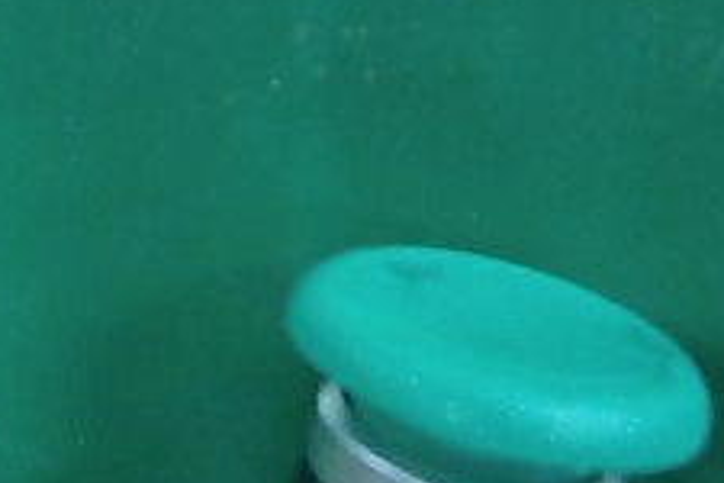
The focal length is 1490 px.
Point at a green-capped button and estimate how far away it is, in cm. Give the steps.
Position in the image: (497, 378)
Edges: (288, 321), (703, 440)
Apparent size = √((703 − 288)² + (440 − 321)²) = 432 px
Actual size ≈ 4.0 cm
Depth = focal length × actual size ÷ apparent size = 1490 × 4.0 ÷ 432 = 13.8 cm
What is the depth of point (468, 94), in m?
0.14
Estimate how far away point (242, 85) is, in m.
0.14
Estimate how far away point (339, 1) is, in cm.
14.1
